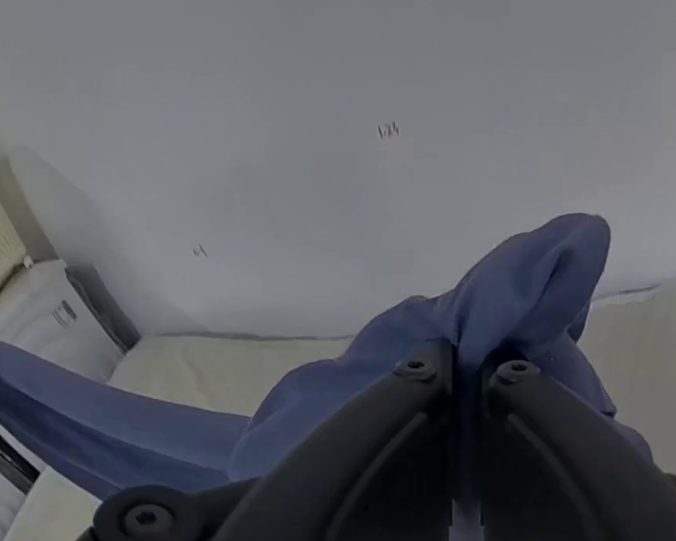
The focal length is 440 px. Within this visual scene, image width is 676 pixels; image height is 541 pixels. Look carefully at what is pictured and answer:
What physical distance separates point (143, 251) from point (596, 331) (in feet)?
4.103

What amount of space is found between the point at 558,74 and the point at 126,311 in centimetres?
163.5

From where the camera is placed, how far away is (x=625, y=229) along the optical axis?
0.736 meters

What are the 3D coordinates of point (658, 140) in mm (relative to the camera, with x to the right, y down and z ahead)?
(561, -207, 608)

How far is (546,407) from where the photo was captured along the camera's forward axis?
7.8cm

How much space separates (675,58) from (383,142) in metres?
0.561

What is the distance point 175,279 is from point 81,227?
44.1 cm

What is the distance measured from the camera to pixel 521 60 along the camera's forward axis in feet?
2.030

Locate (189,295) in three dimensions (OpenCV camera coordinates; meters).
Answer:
(-0.463, 0.093, 1.367)

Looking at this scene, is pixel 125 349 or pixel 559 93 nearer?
pixel 559 93

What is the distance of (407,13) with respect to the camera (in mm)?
641

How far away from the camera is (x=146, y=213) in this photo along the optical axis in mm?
1216

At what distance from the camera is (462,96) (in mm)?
697

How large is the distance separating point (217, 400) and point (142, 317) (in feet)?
2.257

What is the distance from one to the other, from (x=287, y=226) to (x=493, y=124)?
527mm

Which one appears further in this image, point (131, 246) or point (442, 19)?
point (131, 246)

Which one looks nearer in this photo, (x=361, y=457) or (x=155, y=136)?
(x=361, y=457)

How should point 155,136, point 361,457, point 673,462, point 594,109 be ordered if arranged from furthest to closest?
point 155,136 → point 594,109 → point 673,462 → point 361,457

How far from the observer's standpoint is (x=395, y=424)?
3.22 inches

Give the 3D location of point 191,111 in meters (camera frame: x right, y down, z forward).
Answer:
(-0.347, -0.334, 0.938)

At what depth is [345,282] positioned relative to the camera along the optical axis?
1.072m

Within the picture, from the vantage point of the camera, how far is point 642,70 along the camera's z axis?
0.546 m

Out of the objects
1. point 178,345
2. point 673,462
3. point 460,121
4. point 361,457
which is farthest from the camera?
point 178,345
